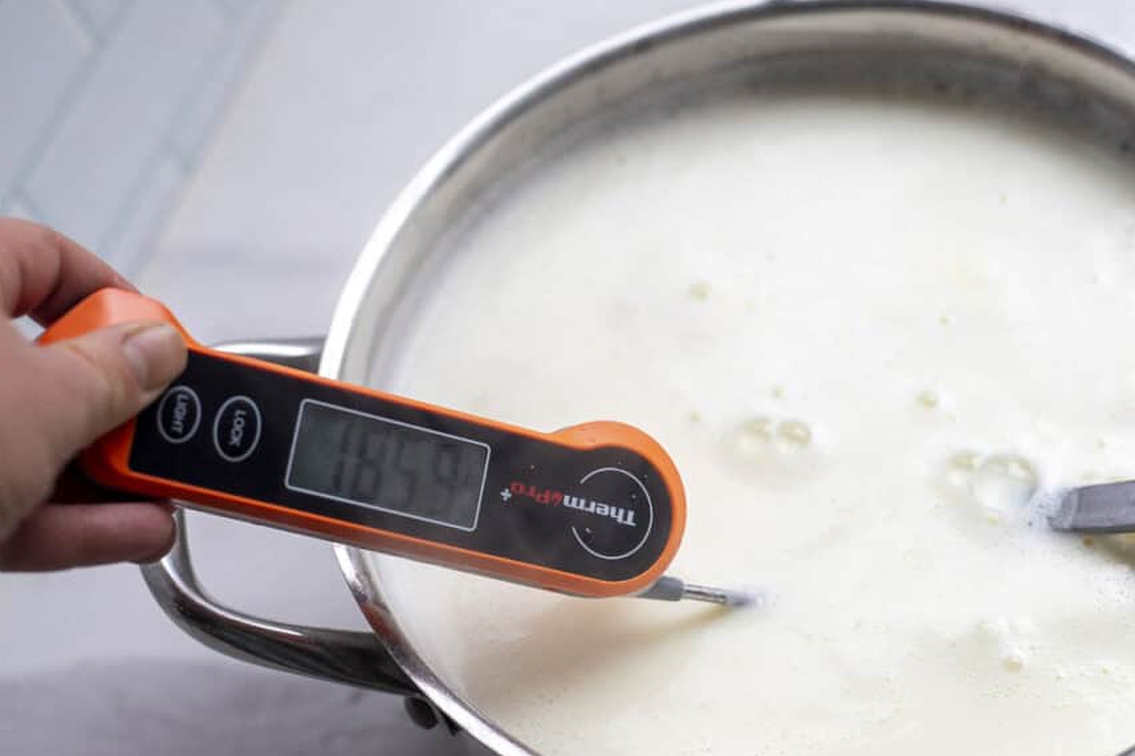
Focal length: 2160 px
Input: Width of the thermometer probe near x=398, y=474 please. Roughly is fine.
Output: 3 centimeters
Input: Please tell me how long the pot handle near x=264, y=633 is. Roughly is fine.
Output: 11 centimeters
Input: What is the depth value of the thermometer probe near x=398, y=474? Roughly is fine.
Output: 50 centimeters
